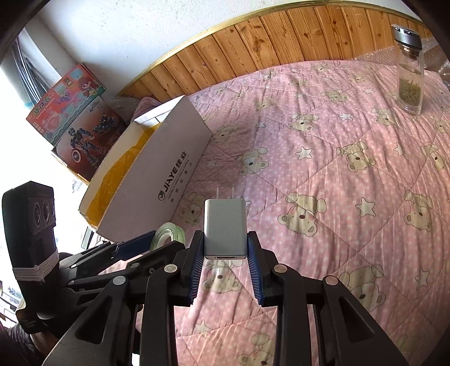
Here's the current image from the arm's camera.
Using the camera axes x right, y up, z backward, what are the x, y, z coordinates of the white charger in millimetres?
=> [0, -18, -119]
